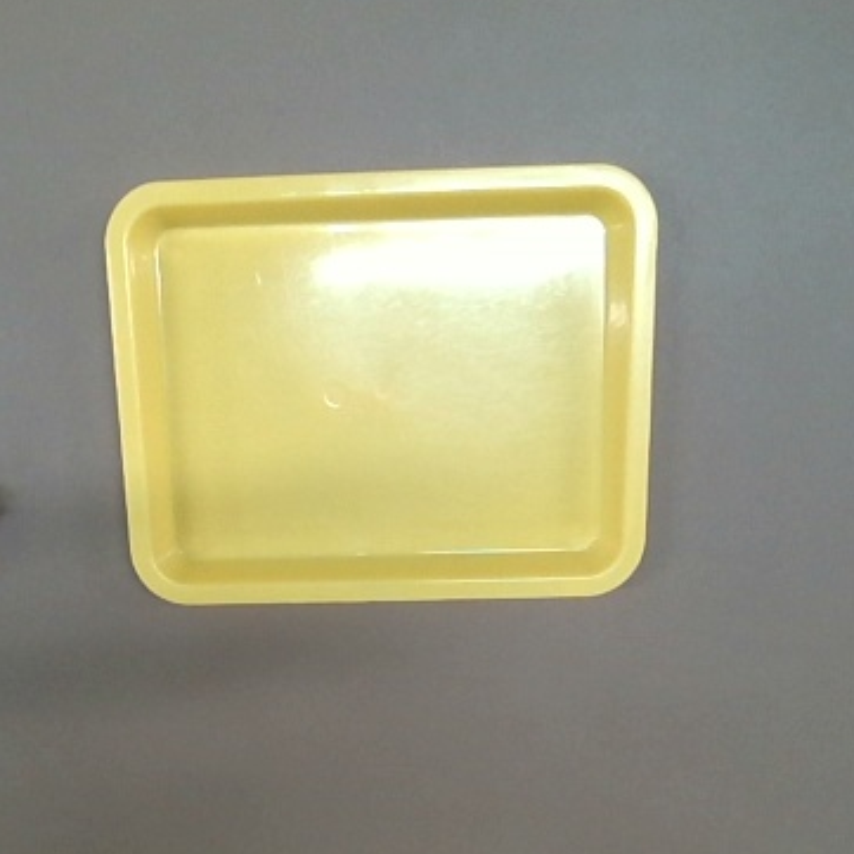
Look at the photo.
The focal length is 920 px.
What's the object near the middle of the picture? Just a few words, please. A shallow rectangular tray
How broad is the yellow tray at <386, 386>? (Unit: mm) 333 millimeters.
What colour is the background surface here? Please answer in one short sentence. The background surface is grey.
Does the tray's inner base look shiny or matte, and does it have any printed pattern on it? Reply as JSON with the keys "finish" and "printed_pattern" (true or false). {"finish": "shiny", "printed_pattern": false}
